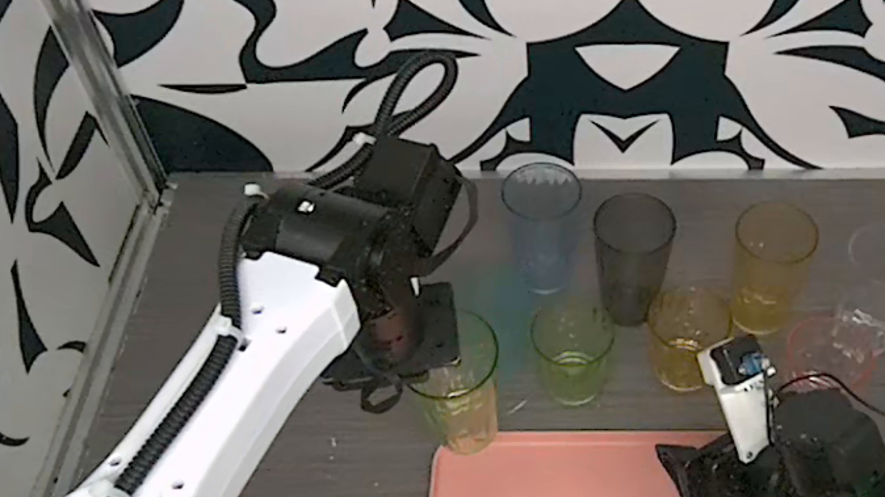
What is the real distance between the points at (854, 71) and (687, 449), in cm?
61.2
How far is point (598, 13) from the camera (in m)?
1.114
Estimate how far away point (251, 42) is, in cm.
113.6
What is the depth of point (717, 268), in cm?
104.3
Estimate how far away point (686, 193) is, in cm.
126.3
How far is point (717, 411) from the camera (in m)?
0.772
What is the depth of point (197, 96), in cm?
120.4
